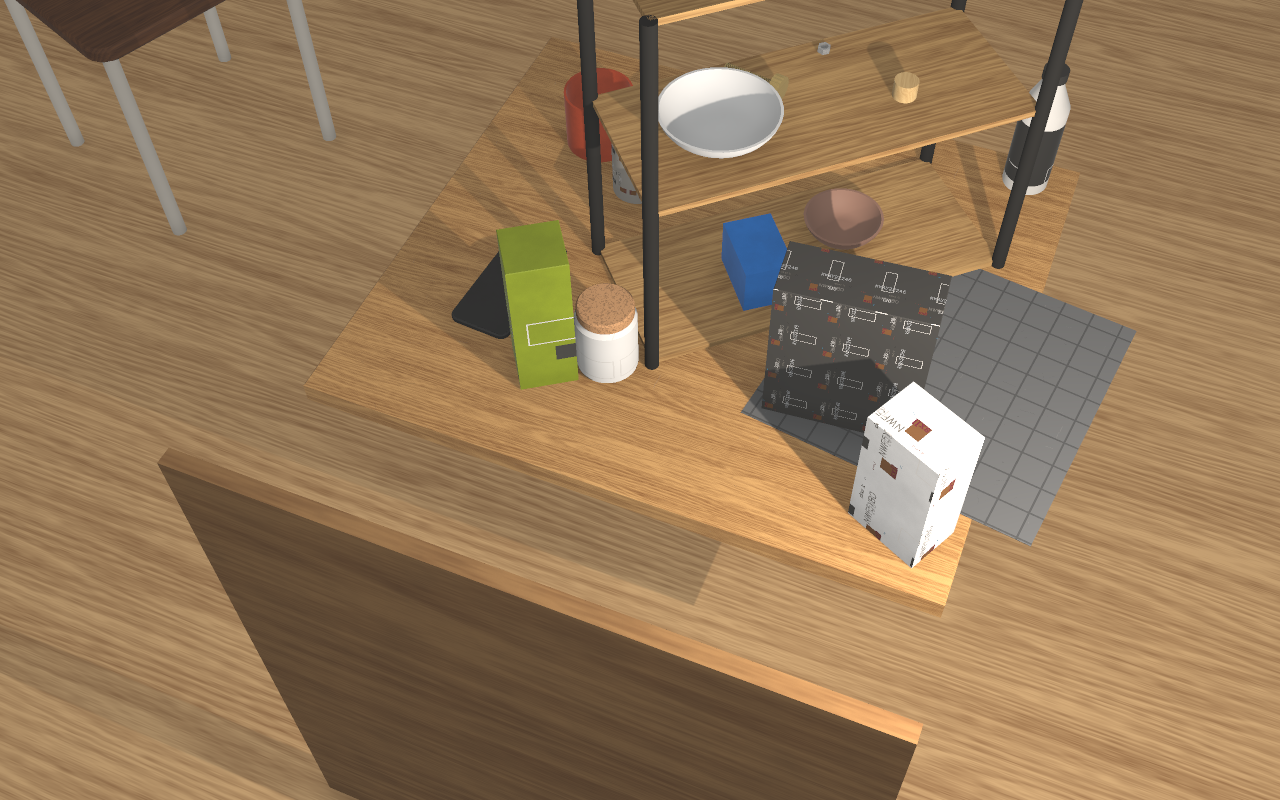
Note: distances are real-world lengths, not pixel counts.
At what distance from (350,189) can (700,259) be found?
1350 mm

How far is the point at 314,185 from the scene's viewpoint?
9.086 feet

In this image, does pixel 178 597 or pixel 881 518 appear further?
pixel 178 597

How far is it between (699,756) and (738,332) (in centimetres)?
48.5

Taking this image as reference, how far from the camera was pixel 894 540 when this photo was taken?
136.1cm

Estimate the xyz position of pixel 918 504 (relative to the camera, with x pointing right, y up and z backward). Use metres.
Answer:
(0.267, -0.100, -1.286)

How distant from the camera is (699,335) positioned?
5.075 ft

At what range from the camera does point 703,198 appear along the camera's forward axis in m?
1.35

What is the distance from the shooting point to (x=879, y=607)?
2.17 meters

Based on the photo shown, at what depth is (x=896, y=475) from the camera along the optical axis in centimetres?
128.9

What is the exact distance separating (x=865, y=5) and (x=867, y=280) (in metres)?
1.96

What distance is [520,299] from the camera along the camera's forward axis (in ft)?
4.57

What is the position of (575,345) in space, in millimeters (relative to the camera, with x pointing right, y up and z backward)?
(-71, 60, -1469)

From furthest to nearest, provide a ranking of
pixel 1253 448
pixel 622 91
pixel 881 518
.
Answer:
pixel 1253 448 > pixel 622 91 > pixel 881 518

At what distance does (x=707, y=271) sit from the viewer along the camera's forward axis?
1607 mm

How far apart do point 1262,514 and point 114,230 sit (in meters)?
2.22

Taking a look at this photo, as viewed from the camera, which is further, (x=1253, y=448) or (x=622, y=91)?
(x=1253, y=448)
